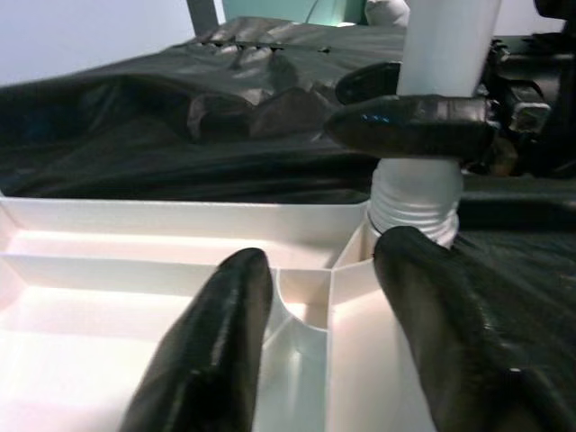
The collar at pixel column 415, row 202 is at a depth of 19.1 cm.
The spot at pixel column 17, row 263 is at a depth of 25.9 cm.
The spot at pixel column 43, row 302 is at a depth of 26.3 cm.
The spot at pixel column 269, row 207 is at a depth of 25.7 cm.
The spot at pixel column 22, row 211 is at a depth of 28.7 cm.
The spot at pixel column 87, row 223 is at a depth of 28.9 cm.
